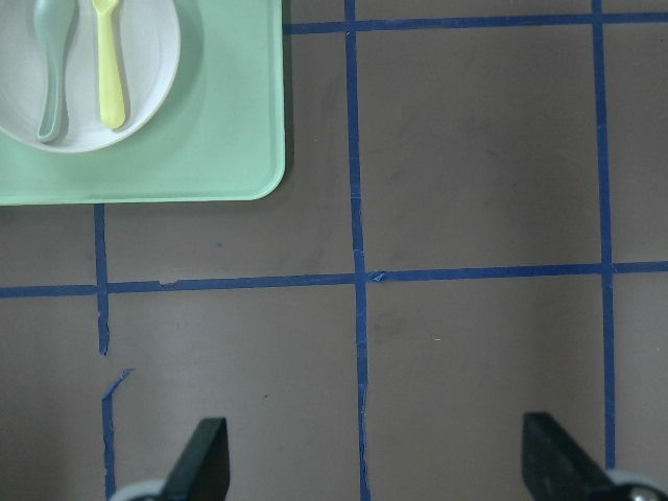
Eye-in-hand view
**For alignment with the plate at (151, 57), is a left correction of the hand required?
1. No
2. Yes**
2.

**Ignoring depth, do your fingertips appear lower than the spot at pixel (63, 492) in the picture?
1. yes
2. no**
2.

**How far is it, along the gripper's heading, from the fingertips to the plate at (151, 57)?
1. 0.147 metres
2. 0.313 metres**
2.

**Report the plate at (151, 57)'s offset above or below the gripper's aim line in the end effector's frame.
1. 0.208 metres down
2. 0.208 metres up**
2.

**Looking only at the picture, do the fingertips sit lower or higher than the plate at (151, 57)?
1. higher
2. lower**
2.

